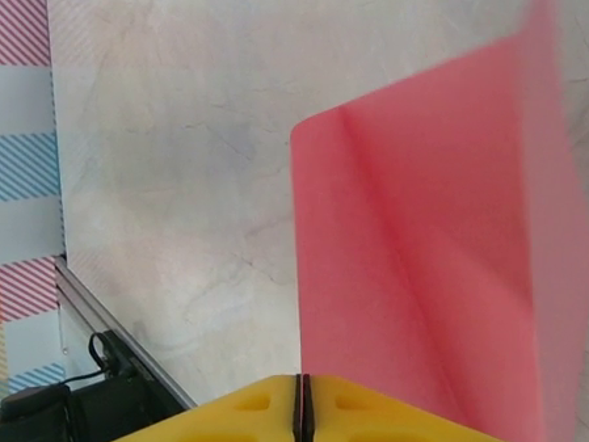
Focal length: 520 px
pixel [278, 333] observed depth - 32.2 centimeters.
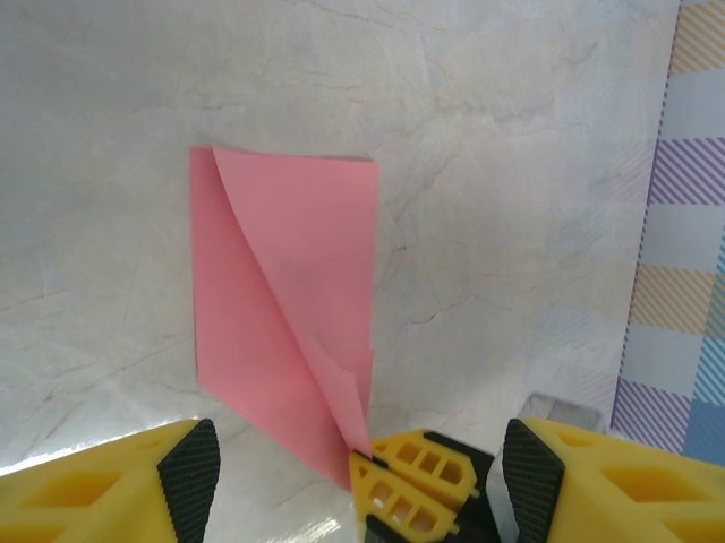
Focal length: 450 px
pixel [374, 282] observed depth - 23.4 centimeters.
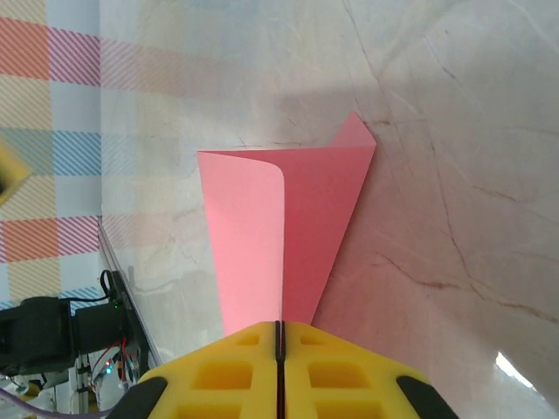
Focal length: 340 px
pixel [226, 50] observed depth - 20.3 centimeters.
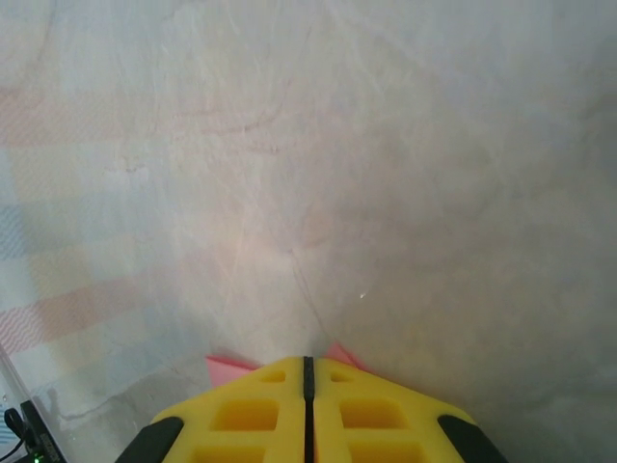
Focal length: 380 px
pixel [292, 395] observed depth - 6.9 centimeters.
